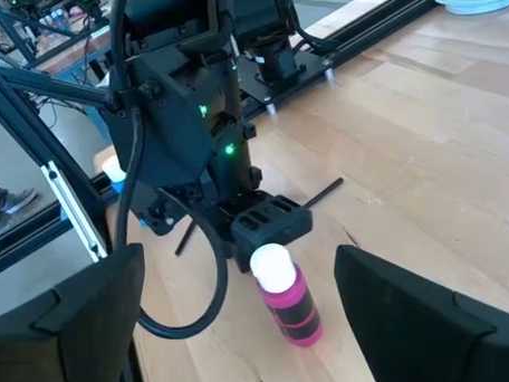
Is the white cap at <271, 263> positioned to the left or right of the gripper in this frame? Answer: right
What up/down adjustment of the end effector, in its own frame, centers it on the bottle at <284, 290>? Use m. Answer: down by 0.089 m
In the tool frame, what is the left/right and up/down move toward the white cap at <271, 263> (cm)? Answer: right by 3.0 cm, then down by 6.8 cm
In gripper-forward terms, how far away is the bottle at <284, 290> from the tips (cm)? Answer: 11.2 cm
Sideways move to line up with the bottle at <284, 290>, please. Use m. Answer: right by 0.040 m
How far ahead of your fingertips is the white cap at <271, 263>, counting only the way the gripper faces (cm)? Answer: 11.3 cm
